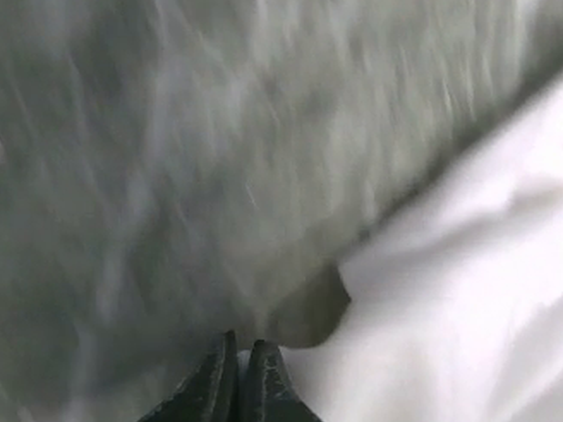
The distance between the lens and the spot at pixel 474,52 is 0.161m.
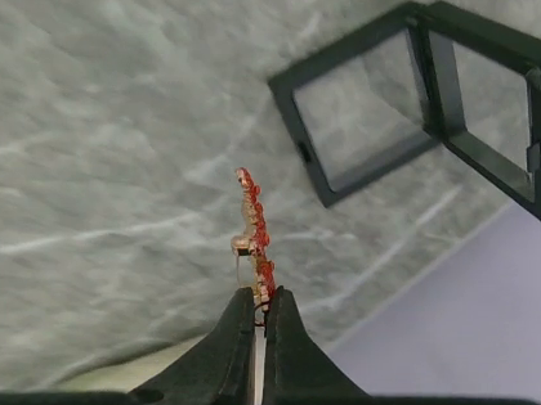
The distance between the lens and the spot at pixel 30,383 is 0.254m.
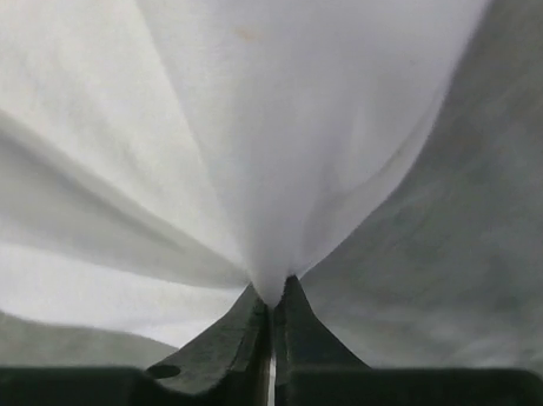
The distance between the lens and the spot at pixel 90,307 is 0.168m.
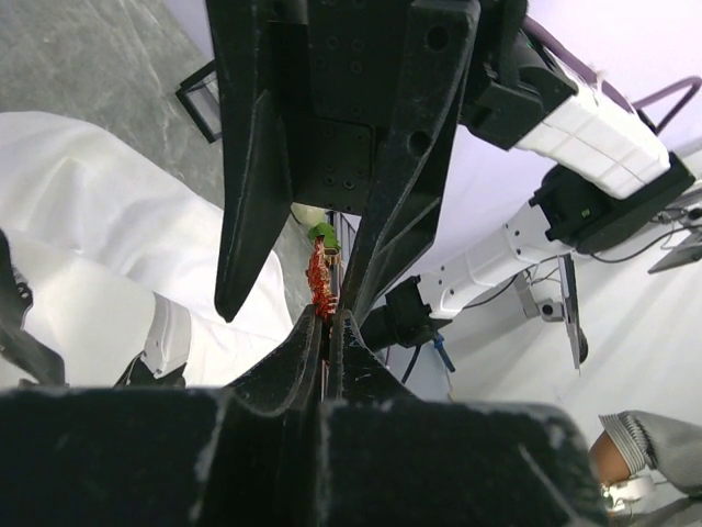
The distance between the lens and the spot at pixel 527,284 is 1.019m.
